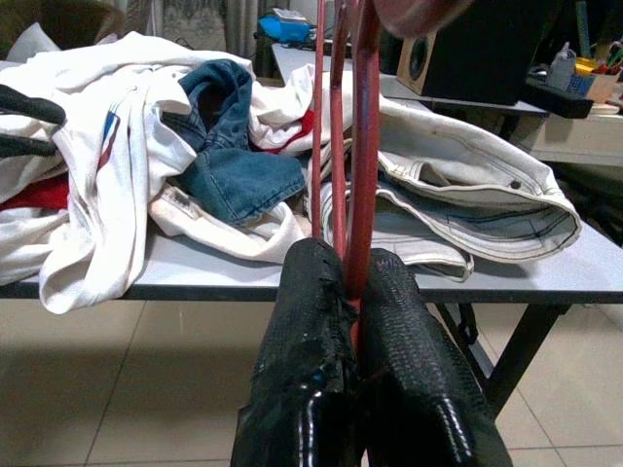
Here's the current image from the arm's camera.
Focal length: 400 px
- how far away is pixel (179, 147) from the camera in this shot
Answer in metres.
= 0.305
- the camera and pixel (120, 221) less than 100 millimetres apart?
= No.
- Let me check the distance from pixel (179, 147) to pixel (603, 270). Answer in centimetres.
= 41.2
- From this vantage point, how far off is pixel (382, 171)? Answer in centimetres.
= 36.2
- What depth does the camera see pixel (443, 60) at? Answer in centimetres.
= 91.1
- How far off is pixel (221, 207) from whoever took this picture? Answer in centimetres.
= 33.0
